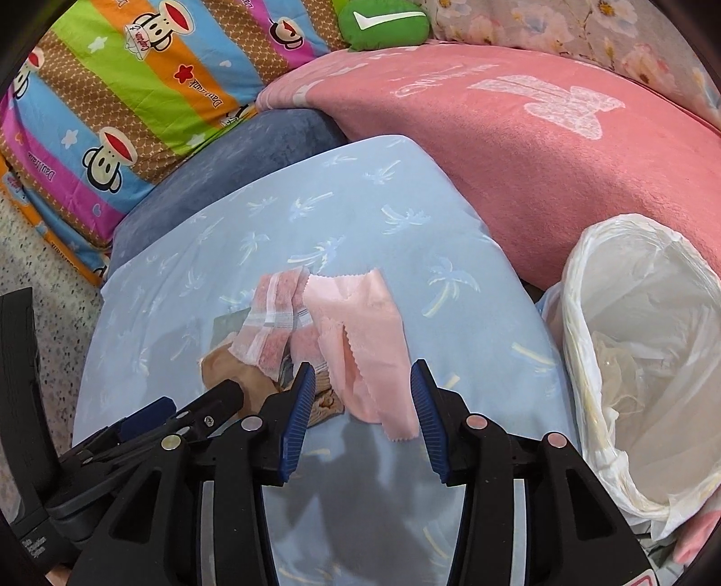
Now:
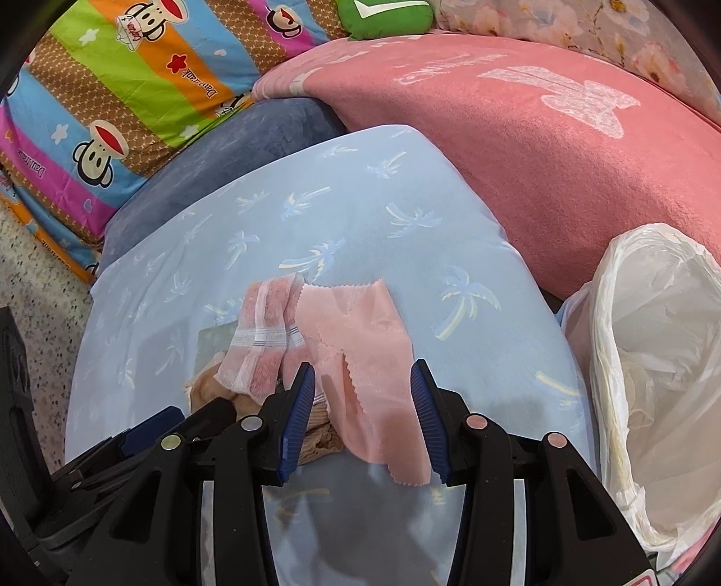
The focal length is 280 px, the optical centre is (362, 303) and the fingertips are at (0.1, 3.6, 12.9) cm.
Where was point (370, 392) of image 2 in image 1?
[365, 358]
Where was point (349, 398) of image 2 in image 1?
[349, 367]
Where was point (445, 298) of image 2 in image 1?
[432, 283]
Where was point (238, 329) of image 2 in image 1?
[250, 313]
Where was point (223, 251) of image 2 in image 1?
[235, 249]
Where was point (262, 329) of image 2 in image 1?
[272, 313]
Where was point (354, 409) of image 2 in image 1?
[353, 375]
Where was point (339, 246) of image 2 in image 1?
[340, 243]
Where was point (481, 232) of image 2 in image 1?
[465, 228]
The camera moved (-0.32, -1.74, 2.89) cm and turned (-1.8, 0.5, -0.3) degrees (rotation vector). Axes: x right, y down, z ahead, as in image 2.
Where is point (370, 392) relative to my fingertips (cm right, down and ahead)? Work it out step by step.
Same point in image 1: (365, 358)
Lens distortion: small
Corrected for the turn = (365, 358) rotated by (1.8, -0.5, 0.3) degrees = (362, 349)
Parallax in y = 349 - 392 = -43 px
Pixels from centre = 349 - 303 = 46 px
Depth = (focal length × move down - pixels from centre × move ahead) / parallax = (280 × (-1.74) - 46 × 2.89) / (-43) = (-487.2 - 132.94) / (-43) = -620.14 / (-43) = 14.4 cm
Right of the camera = (x - centre x) × depth / focal length = (370 - 362) × 14.4 / 280 = 0.4 cm
Down from the camera = (y - centre y) × depth / focal length = (392 - 303) × 14.4 / 280 = 4.6 cm
From the fingertips = (right, down, depth) - fingertips = (0.4, 4.6, 14.4) - (0.1, 3.6, 12.9) = (0.3, 1.0, 1.5) cm
Between the fingers? maybe
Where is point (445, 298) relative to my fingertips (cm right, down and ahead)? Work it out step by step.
Same point in image 1: (432, 283)
Lens distortion: small
Corrected for the turn = (432, 283) rotated by (1.8, -0.5, 0.3) degrees = (430, 275)
Parallax in y = 275 - 298 = -23 px
Pixels from centre = 275 - 303 = -28 px
Depth = (focal length × move down - pixels from centre × move ahead) / parallax = (280 × (-1.74) - (-28) × 2.89) / (-23) = (-487.2 - (-80.92)) / (-23) = -406.28 / (-23) = 17.7 cm
Right of the camera ≈ 5.4 cm
Down from the camera ≈ -0.3 cm
From the fingertips = (right, down, depth) - fingertips = (5.4, -0.3, 17.7) - (0.1, 3.6, 12.9) = (5.3, -3.9, 4.8) cm
Between the fingers? no
